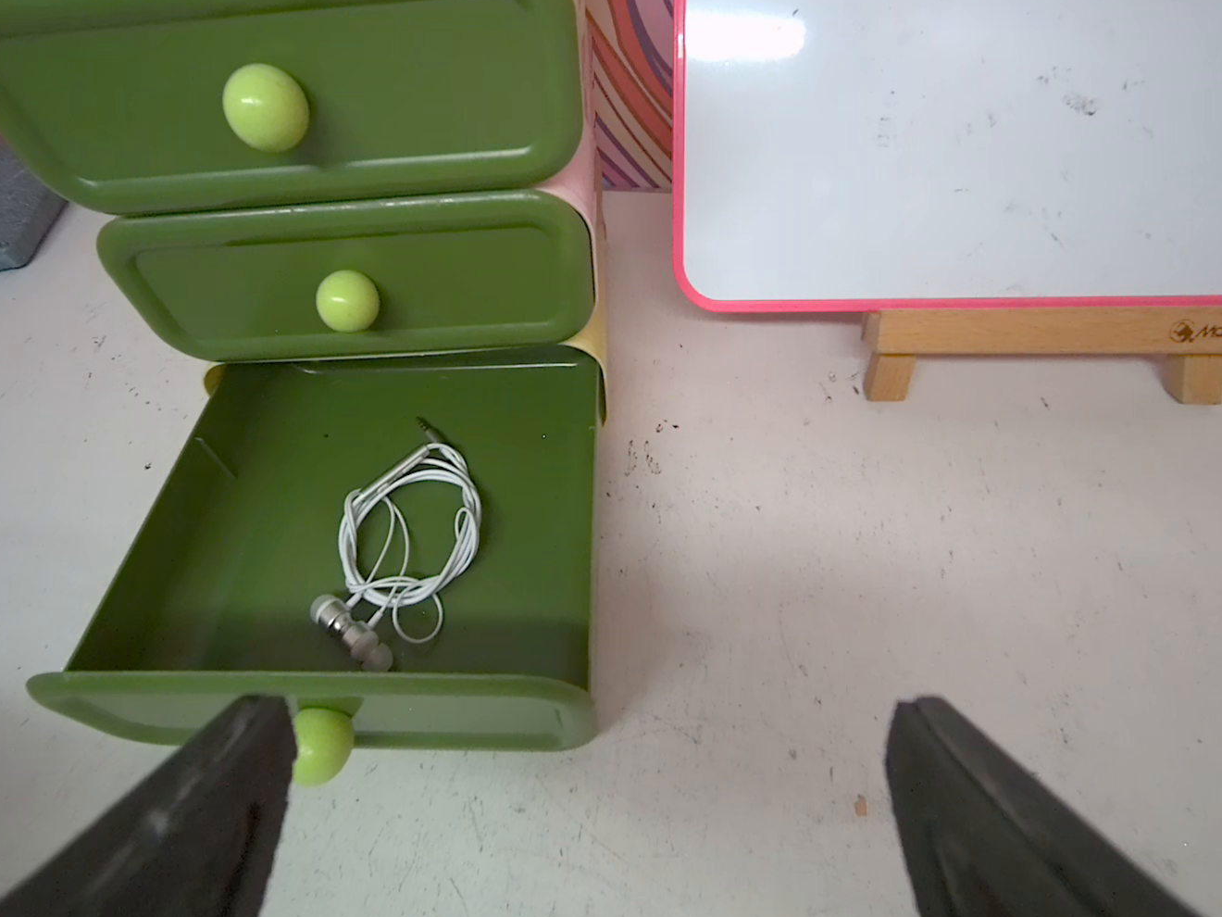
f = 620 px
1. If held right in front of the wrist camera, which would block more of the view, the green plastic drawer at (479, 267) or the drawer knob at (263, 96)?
the green plastic drawer
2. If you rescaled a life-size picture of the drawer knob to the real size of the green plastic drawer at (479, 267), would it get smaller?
no
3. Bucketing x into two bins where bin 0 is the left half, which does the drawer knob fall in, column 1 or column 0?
column 0
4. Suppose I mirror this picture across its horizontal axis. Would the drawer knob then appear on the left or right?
left
